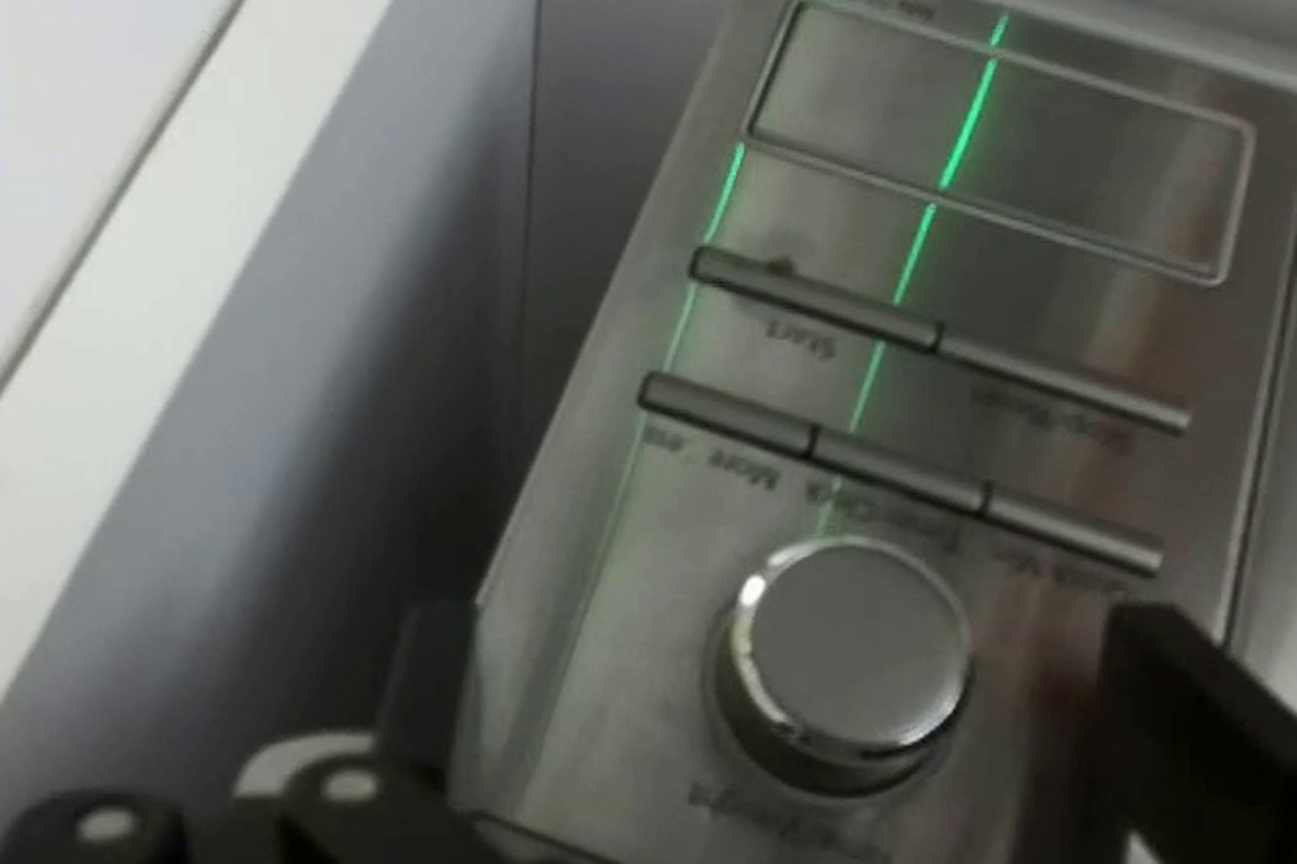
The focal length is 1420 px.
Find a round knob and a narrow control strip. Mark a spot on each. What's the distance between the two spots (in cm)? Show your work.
Round knob: at (839, 639), depth ≈ 16.3 cm
Narrow control strip: at (727, 270), depth ≈ 20.0 cm
Difference across the image ≈ 4.9 cm
Depth difference = 20.0 - 16.3 = 3.7 cm
Distance = √(difference across the image² + depth difference²) = √(4.9² + 3.7²) = 6.1 cm
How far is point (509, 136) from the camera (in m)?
0.303
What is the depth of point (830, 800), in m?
0.168
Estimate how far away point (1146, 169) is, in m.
0.210
